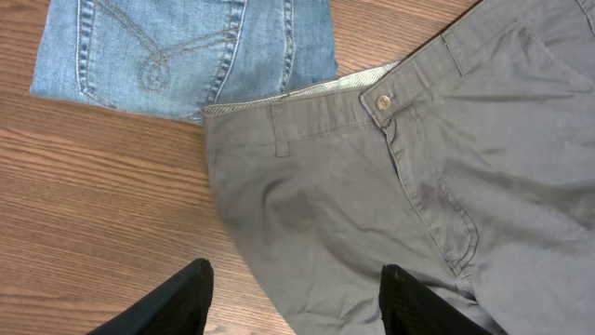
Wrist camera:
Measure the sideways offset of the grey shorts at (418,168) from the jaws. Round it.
Right: 13cm.

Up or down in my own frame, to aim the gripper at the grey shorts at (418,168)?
Down.

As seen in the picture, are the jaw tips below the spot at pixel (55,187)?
Yes.

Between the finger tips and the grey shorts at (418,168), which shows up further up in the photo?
The grey shorts at (418,168).

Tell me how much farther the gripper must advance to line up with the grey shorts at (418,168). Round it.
22cm.

